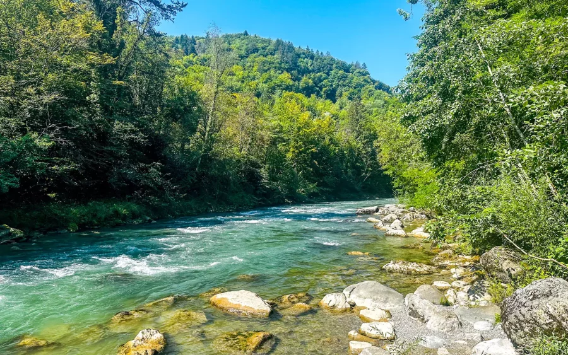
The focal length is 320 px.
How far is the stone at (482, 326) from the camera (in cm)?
597.3
